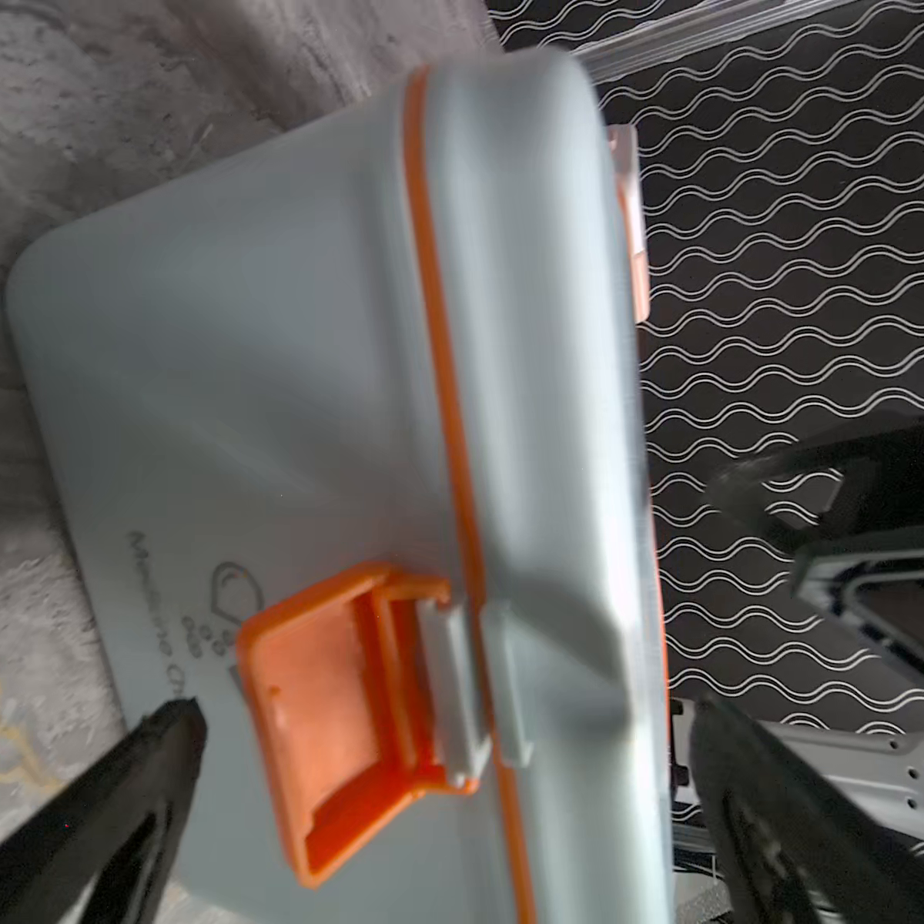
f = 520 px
**how far to the pale blue kit @ column 245, row 359 from gripper tips in each direction
(in millimetres) Say it as you would aloud.**
Left by forty-three millimetres / up by fifty-three millimetres / forward by forty millimetres.

